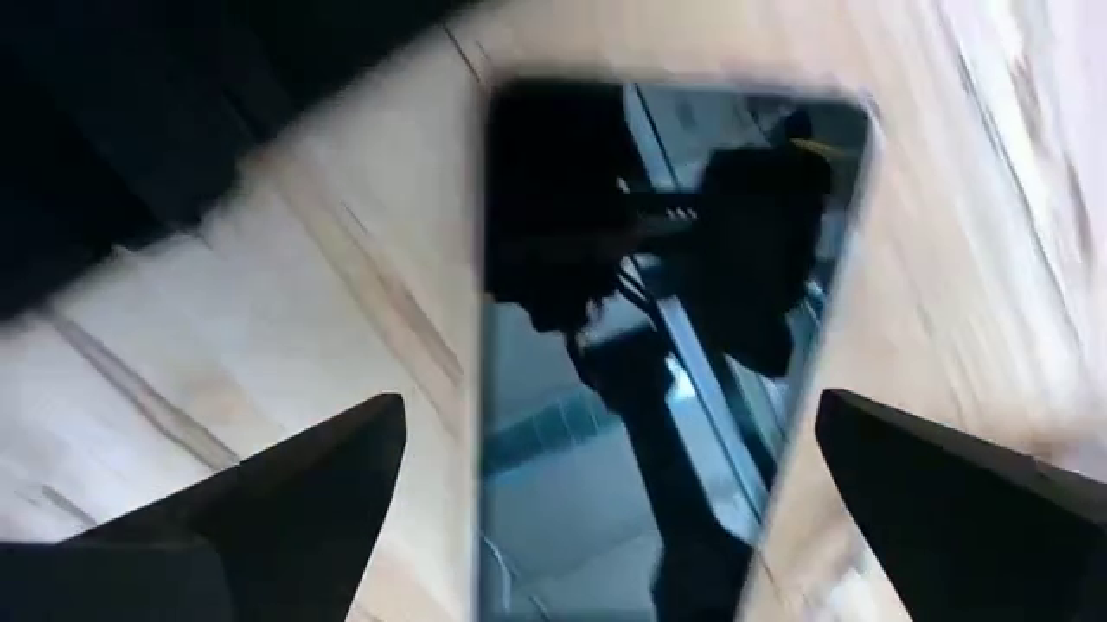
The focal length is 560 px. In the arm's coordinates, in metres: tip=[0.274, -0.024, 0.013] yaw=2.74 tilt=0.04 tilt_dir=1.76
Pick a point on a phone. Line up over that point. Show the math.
Phone: at (670, 189)
Spot straight below the gripper: (602, 366)
Offset right in the picture ≈ 0.012 m
Offset up in the picture ≈ 0.040 m
Picture right, in the arm's axes = (cos(yaw), sin(yaw)) = (cos(2.74), sin(2.74)) = (-0.920, 0.391)
Picture up, in the arm's axes = (-sin(yaw), cos(yaw)) = (-0.391, -0.920)
Move = offset right × picture right + offset up × picture up = 0.012 × (-0.920, 0.391) + 0.040 × (-0.391, -0.920) = (-0.027, -0.032) m
New position = tip + move = (0.274, -0.024) + (-0.027, -0.032) = (0.247, -0.056) m
Distance to move = √((-0.027)² + (-0.032)²) = 0.042 m
Already lined up (within 0.02 m)? 0.042 ≥ 0.02, so no
